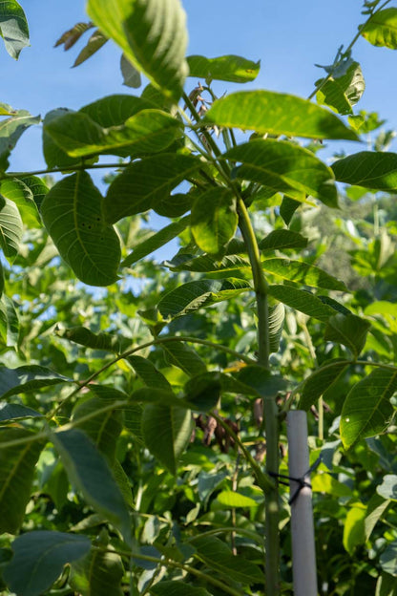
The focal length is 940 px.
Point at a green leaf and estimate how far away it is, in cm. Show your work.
Location: (275, 116)
Endpoints: (212, 106), (355, 135)
Size in the image = √((355 − 212)² + (135 − 106)²) = 146 px
Actual size ≈ 14.0 cm
Distance from the camera = focal length × actual size / size in the image = 940 × 14.0 / 146 = 90.1 cm
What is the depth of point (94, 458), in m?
0.875
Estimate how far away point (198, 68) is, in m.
1.107
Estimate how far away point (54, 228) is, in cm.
111.6
